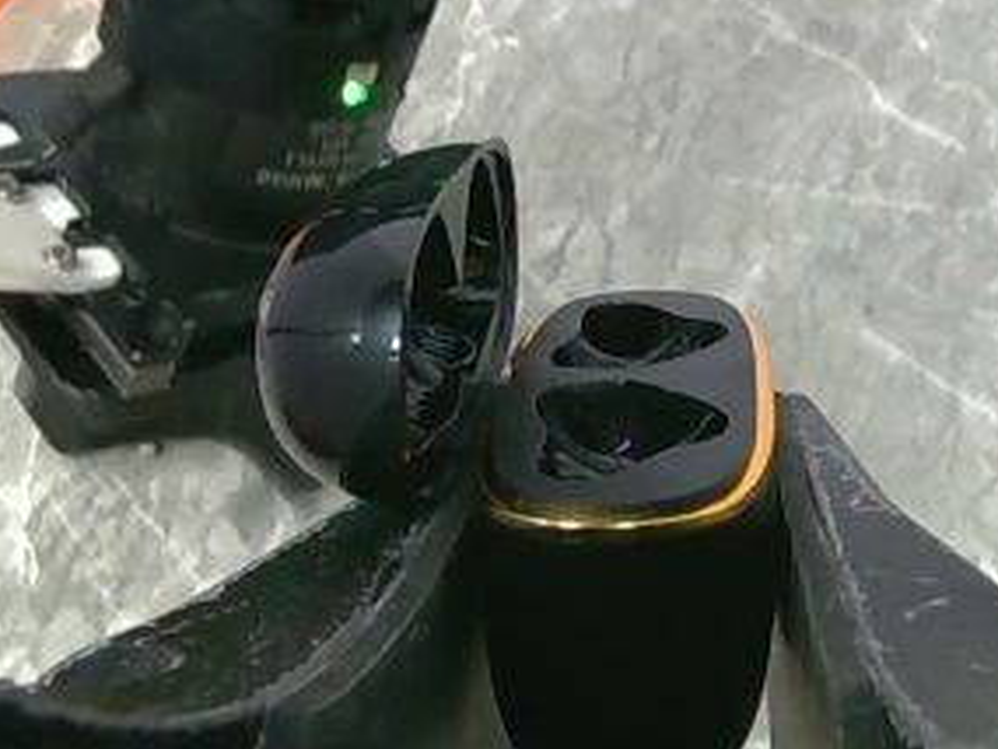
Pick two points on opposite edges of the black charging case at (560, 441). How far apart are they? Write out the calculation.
Real size ≈ 5.4 cm
Edges: (359, 178), (757, 698)
Size in pixels = √((757 − 359)² + (698 − 178)²) = 655 px
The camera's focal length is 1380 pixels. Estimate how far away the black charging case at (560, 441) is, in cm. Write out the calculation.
Depth = focal length × real size ÷ size in pixels = 1380 × 5.4 ÷ 655 = 11.4 cm
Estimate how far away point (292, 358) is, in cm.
9.6
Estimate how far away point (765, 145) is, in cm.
52.1
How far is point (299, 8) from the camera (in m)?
0.25
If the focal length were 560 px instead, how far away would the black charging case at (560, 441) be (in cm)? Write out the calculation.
Depth = focal length × real size ÷ size in pixels = 560 × 5.4 ÷ 655 = 4.6 cm
